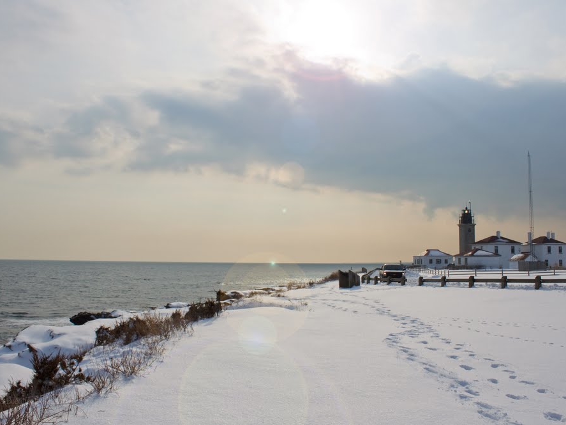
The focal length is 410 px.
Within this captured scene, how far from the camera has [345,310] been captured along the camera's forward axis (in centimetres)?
1670

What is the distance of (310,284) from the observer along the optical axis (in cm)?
4499

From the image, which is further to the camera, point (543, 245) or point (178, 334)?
point (543, 245)

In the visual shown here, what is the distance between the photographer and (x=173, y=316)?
40.8ft

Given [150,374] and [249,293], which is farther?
[249,293]

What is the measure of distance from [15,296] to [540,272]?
5564 cm

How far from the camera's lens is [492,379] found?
6534mm

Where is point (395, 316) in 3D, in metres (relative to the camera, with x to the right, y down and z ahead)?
(4.07, 3.73, 14.81)

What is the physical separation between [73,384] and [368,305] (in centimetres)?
1459

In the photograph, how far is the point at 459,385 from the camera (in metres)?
6.21

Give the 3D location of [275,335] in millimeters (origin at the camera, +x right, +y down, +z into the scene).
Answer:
(-183, 2965, 9882)

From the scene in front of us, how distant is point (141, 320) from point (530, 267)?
54432 millimetres

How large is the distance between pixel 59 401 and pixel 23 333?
1275cm

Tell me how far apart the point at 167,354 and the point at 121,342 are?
11.6ft

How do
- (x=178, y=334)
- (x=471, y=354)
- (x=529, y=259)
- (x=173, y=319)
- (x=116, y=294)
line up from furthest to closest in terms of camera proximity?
(x=529, y=259) → (x=116, y=294) → (x=173, y=319) → (x=178, y=334) → (x=471, y=354)

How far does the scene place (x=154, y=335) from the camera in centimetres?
1012

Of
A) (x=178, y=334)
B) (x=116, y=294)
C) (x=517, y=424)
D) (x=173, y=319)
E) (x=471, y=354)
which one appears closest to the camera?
(x=517, y=424)

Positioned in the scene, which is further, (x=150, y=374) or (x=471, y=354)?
(x=471, y=354)

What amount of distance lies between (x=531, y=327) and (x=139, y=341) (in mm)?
10994

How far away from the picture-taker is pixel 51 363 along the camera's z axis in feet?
22.9

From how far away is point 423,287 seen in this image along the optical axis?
101 ft

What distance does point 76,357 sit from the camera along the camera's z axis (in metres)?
7.94

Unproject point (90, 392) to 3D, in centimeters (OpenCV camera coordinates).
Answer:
(-255, 239, 546)
